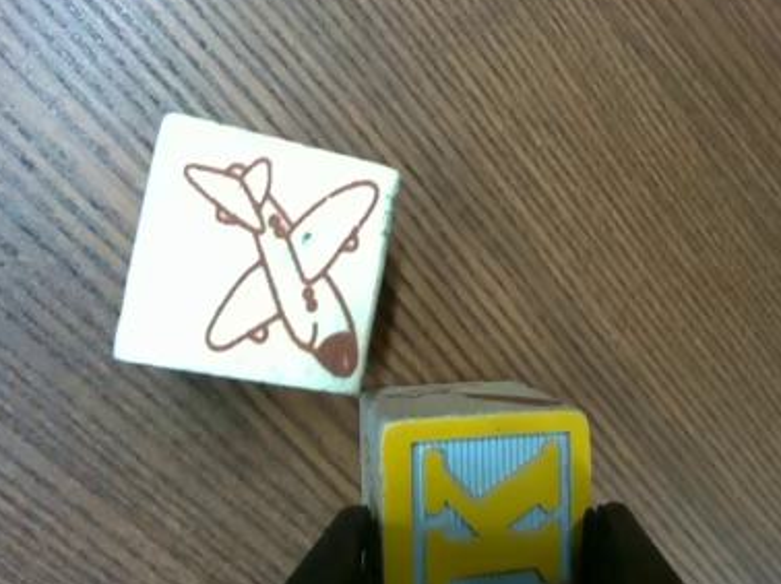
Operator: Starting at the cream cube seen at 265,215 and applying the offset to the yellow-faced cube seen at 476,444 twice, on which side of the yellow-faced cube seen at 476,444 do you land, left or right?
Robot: right
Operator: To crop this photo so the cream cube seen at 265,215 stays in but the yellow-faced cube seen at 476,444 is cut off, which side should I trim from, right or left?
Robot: right
